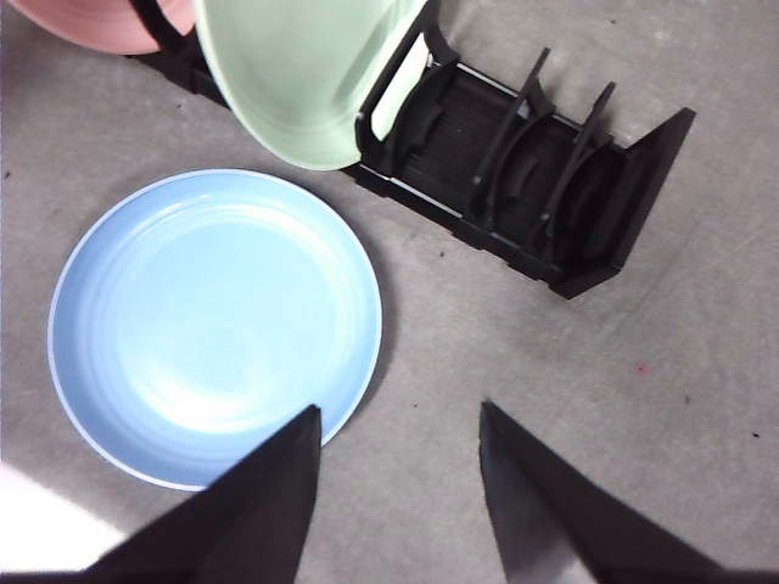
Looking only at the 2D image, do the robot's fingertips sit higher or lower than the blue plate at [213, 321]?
In the 2D image, the robot's fingertips appear lower than the blue plate at [213, 321].
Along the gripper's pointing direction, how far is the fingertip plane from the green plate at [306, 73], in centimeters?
Around 26.5 centimeters to go.
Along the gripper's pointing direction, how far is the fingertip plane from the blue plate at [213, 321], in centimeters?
Around 22.6 centimeters to go.
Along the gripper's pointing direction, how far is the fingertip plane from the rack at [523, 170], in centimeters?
Around 29.1 centimeters to go.
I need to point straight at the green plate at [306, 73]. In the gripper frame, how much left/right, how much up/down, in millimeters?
It's 58 millimeters left and 74 millimeters up in the gripper's frame.
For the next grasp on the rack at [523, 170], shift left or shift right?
From what I can see, right.
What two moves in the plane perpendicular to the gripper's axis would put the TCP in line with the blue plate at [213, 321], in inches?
The sideways and vertical offset from the gripper's axis to the blue plate at [213, 321] is 4.8 inches left and 3.1 inches down.
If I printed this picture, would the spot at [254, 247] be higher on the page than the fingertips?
Yes.
